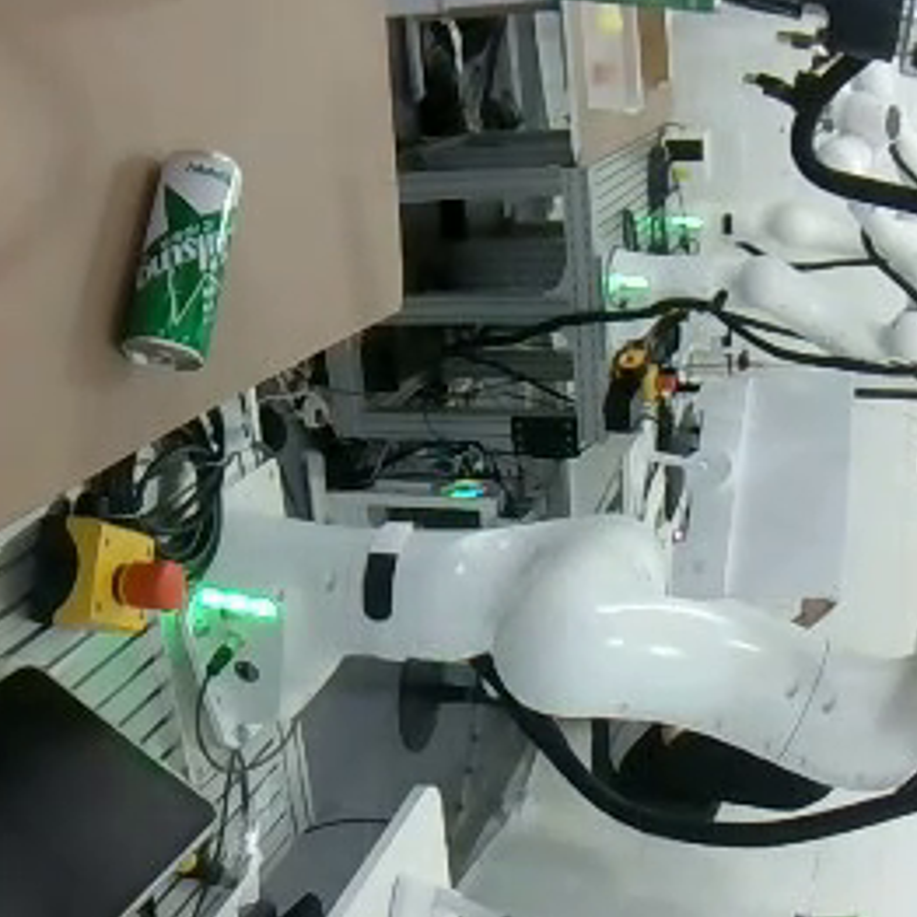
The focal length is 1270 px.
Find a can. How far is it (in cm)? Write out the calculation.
Position in the image: (187, 260)
Endpoints: (139, 251), (225, 268)
Size in pixels = sqrt((225 - 139)^2 + (268 - 251)^2) = 88 px
Actual size: about 5.3 cm
Depth = focal length * actual size / size in pixels = 1270 * 5.3 / 88 = 76.5 cm
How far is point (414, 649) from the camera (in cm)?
106.3
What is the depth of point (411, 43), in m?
3.170
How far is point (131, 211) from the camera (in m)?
0.738
